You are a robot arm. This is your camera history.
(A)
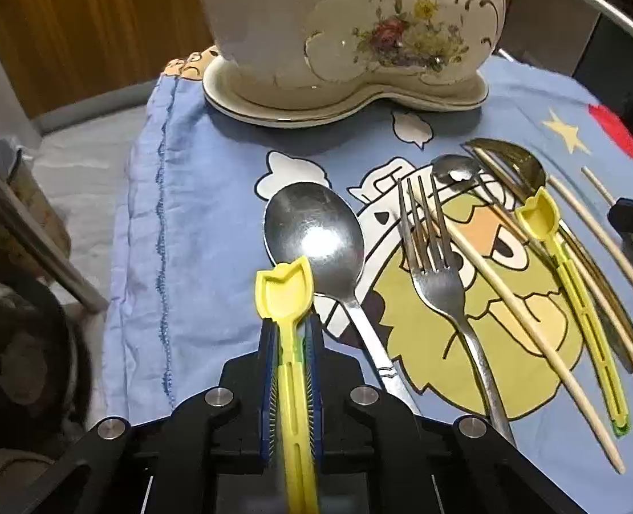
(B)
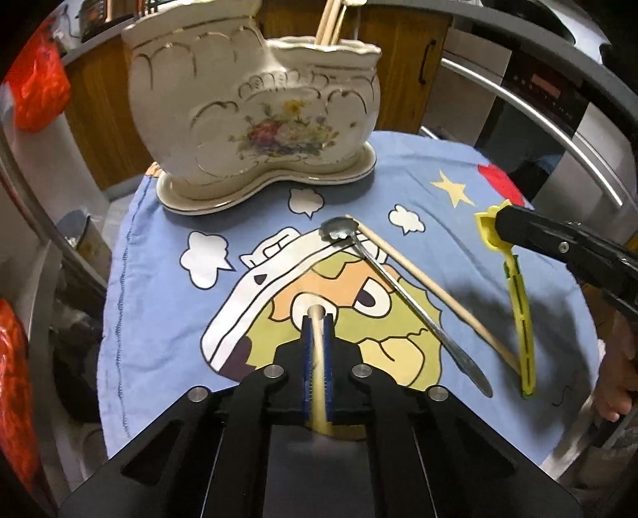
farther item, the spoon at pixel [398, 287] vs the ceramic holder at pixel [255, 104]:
the spoon
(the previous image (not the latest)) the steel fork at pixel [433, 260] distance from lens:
15.4 centimeters
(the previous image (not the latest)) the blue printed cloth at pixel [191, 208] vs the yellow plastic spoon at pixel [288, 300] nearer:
the yellow plastic spoon
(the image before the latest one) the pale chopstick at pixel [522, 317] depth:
14.0 centimeters
